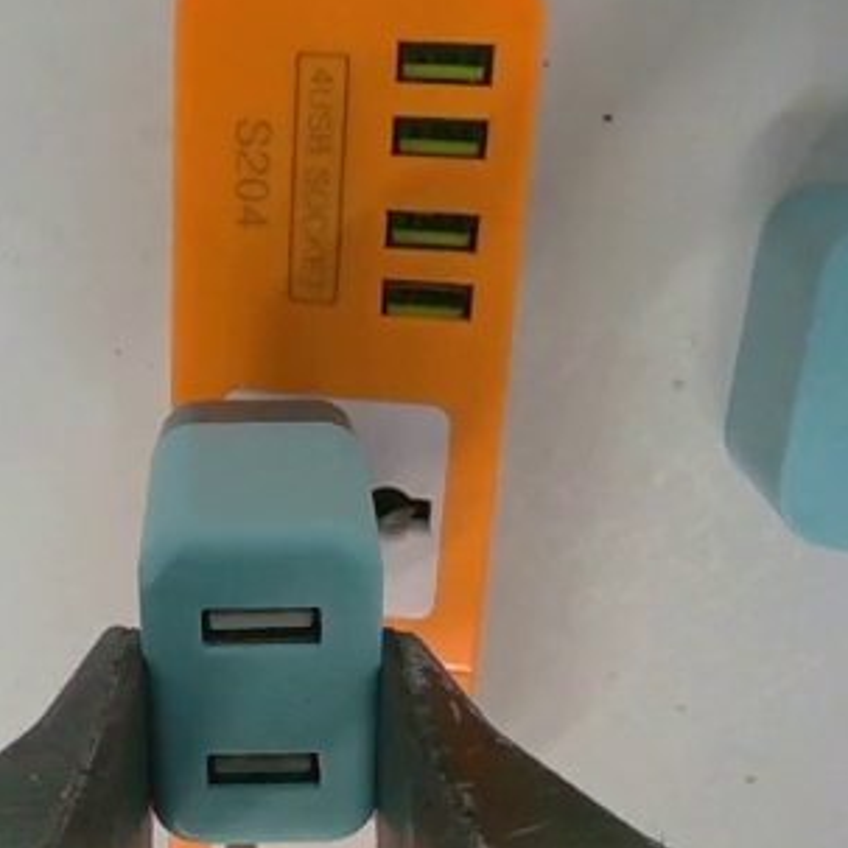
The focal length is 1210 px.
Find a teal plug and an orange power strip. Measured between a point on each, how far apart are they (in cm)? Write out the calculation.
Teal plug: pixel (261, 541), depth: about 12.3 cm
Orange power strip: pixel (351, 37), depth: about 15.7 cm
Difference across the image: about 6.6 cm
Depth difference = 15.7 - 12.3 = 3.4 cm
Total distance = sqrt(difference across the image^2 + depth difference^2) = sqrt(6.6^2 + 3.4^2) = 7.4 cm
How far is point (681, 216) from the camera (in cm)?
18.9
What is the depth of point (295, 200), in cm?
16.5
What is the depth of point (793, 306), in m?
0.17
